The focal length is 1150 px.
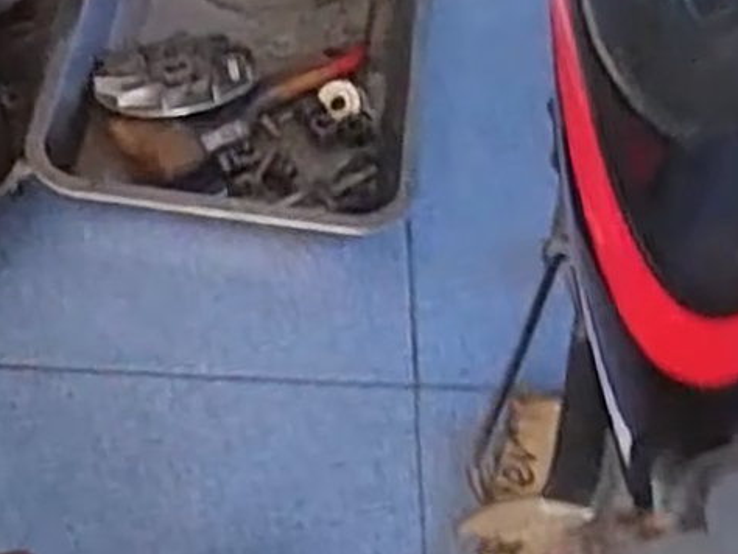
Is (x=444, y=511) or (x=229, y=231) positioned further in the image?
(x=229, y=231)

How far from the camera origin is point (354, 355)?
27.01 inches

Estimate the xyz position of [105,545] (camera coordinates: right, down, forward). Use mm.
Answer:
(-139, 141, 589)

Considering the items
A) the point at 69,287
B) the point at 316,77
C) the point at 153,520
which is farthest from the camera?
the point at 316,77

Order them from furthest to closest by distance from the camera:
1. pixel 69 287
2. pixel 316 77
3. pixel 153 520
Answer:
pixel 316 77
pixel 69 287
pixel 153 520

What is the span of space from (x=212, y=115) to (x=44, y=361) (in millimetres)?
191

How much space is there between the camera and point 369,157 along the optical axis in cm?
76.6

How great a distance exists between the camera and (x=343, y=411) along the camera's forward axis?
0.663m

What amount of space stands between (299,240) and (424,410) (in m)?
0.138

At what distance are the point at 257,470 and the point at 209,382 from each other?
0.063 metres

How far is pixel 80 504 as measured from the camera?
0.601m

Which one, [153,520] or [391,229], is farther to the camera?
[391,229]

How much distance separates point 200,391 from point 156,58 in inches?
9.93

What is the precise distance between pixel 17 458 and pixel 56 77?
25.6cm

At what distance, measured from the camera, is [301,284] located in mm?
711

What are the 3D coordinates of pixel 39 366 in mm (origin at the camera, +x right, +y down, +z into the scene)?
(-191, 51, 651)

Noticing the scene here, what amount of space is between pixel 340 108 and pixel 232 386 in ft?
0.731

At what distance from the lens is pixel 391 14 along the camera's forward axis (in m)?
0.859

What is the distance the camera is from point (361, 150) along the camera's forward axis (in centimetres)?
76.9

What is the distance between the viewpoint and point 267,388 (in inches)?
26.27

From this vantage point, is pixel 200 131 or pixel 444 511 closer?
pixel 444 511

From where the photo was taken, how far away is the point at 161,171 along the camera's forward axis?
72.3cm

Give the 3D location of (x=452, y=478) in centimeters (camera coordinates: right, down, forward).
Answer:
(4.6, 11.3, 64.2)
